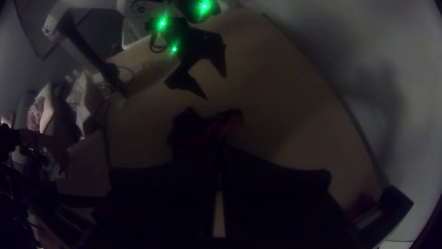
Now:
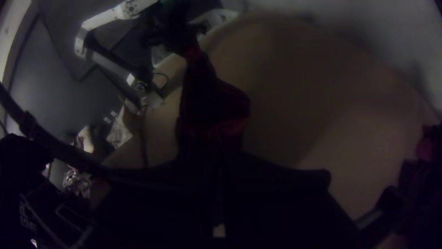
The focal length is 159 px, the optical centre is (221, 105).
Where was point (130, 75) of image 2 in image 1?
[96, 75]
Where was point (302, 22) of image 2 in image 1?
[292, 46]
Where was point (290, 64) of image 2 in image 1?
[263, 101]
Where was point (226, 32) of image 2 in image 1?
[208, 28]
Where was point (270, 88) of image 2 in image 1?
[236, 125]
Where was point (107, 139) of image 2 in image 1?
[67, 99]
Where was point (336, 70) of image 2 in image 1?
[305, 122]
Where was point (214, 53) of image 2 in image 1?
hidden
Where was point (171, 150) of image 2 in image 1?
[134, 162]
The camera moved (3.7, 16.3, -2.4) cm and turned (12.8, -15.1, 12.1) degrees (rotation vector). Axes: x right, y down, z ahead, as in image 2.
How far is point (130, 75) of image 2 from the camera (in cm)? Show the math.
Same point in image 1: (96, 75)
Lens distortion: too large to triangulate
Estimated depth ≈ 45.2 cm
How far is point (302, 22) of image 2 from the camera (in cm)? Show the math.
Same point in image 1: (292, 46)
Lens distortion: too large to triangulate
Estimated depth ≈ 52.7 cm
